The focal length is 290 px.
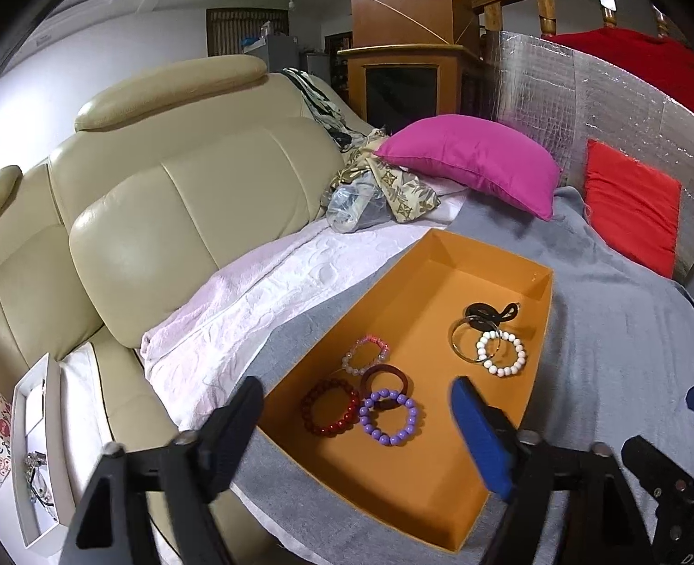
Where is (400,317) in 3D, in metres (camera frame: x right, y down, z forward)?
(0.068, 0.044, 0.352)

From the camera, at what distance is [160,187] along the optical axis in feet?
1.295

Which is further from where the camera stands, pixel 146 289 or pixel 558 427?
pixel 146 289

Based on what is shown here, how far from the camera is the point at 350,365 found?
0.303 meters

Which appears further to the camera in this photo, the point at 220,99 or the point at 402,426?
the point at 220,99

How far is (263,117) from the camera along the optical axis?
0.579 metres

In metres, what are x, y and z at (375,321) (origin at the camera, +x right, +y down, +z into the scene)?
(0.035, 0.049, 0.348)

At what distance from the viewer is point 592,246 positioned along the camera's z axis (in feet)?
1.493

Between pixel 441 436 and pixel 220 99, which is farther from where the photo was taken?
pixel 220 99

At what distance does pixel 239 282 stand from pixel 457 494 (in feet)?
1.396

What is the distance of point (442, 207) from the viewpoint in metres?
0.601

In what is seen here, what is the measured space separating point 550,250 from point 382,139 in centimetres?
46.6

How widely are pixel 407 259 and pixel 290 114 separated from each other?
0.564 m

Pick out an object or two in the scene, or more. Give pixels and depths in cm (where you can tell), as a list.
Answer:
- cream sofa [171, 205]: 40.2 cm
- dark maroon bangle [386, 381]
- pale pink bead bracelet [365, 355]
- white bead bracelet [501, 353]
- orange box [536, 288]: 34.4 cm
- black ornament [487, 311]: 33.0 cm

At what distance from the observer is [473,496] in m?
0.175

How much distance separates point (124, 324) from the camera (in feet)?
1.215

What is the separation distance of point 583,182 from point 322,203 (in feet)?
3.015

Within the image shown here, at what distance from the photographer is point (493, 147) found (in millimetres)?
456
